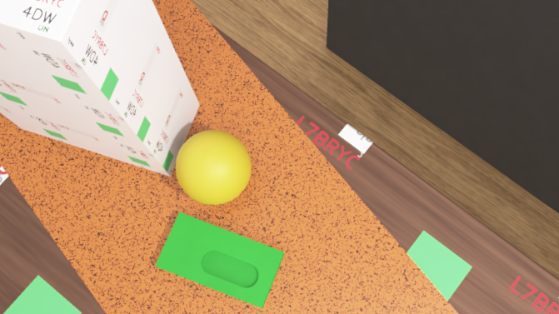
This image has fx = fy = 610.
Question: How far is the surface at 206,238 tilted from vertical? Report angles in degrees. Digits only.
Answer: 90

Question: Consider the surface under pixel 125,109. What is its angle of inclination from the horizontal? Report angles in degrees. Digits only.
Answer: 90

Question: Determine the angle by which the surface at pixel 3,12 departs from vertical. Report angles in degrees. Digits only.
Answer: 90

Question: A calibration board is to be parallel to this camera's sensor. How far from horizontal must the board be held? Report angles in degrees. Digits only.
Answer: 18

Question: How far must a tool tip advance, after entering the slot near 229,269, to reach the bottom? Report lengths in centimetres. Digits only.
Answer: 0.3

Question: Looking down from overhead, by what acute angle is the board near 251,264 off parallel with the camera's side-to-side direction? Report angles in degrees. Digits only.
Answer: 22

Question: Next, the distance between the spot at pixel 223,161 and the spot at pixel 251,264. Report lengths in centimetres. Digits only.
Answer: 8.3

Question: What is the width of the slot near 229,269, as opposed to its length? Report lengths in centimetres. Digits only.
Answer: 1.8

